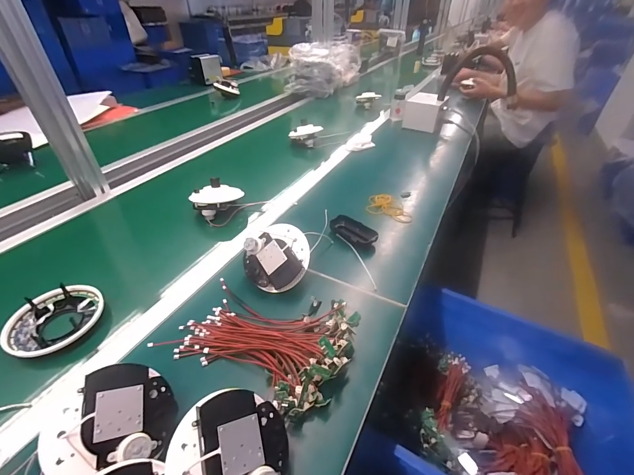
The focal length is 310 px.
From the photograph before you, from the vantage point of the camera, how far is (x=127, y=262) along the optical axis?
3.317ft

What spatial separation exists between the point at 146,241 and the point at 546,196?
2266mm

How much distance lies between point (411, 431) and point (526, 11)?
1.889m

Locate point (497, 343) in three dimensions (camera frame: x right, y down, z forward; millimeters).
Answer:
(456, 268, 781)

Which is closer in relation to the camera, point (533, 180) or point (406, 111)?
point (406, 111)

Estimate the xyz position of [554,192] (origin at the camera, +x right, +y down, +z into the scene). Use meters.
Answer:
(1.494, -0.284, 1.940)

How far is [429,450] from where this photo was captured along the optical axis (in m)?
0.627

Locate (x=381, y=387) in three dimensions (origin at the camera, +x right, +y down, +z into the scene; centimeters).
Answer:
(14.5, 33.9, 69.7)

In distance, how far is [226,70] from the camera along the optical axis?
1901 millimetres

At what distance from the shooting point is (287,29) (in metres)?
2.275

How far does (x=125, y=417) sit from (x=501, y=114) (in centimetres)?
178.2

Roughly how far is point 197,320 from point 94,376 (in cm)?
16.0

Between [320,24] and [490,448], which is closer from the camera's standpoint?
[490,448]

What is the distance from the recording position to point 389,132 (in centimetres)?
115.7

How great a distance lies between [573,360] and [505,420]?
0.703ft

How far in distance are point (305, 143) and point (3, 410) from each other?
3.097 feet

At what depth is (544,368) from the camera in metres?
0.749

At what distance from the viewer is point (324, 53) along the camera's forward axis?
1.503 metres

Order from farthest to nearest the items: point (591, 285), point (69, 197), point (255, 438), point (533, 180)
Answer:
point (533, 180) > point (591, 285) > point (69, 197) > point (255, 438)

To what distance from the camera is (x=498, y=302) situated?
1492mm

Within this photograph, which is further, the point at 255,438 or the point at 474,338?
the point at 474,338

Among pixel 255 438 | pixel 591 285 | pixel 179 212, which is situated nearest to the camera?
pixel 255 438

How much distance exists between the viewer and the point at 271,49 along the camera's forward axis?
2.315m
